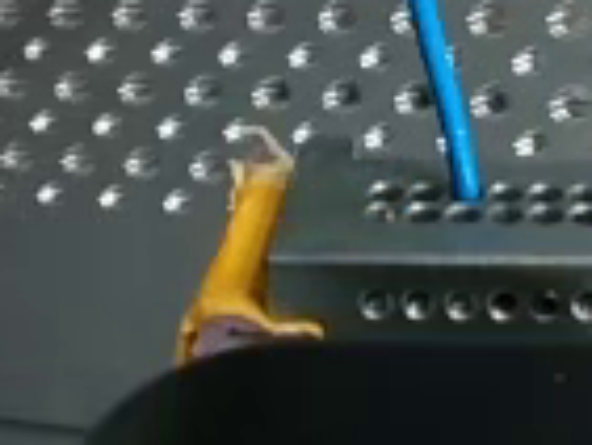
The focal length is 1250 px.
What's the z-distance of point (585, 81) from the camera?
28.4 centimetres
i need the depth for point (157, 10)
33.3 centimetres
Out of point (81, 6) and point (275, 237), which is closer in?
Point (275, 237)
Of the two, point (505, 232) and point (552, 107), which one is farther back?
Point (552, 107)
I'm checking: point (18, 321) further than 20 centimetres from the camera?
Yes
